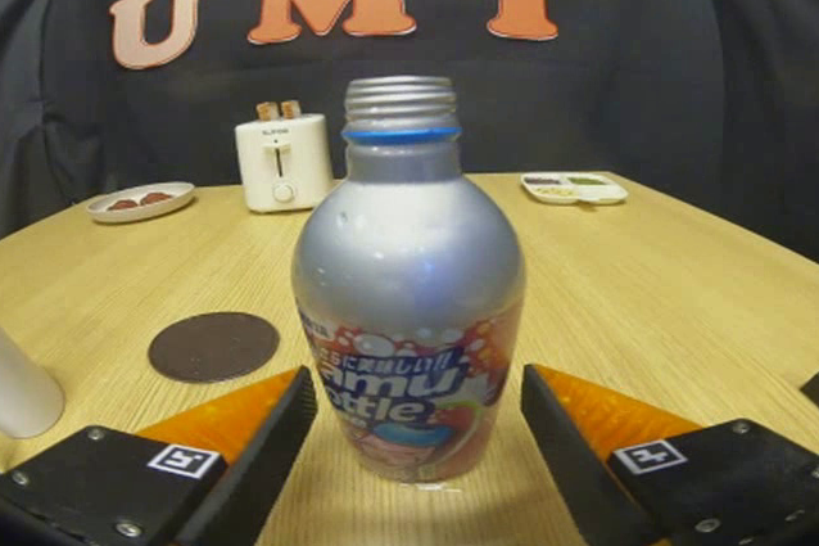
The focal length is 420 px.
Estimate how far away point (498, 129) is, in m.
0.82
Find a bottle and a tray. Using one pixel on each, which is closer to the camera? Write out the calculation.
Bottle: pixel (408, 292), depth ≈ 9.5 cm
Tray: pixel (574, 189), depth ≈ 61.9 cm
Depths: 9.5 < 61.9
Closer: bottle
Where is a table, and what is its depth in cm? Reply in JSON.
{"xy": [702, 292], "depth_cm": 29.8}
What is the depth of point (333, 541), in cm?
12.1
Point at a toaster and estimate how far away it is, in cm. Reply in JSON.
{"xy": [283, 161], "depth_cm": 56.3}
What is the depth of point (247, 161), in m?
0.56
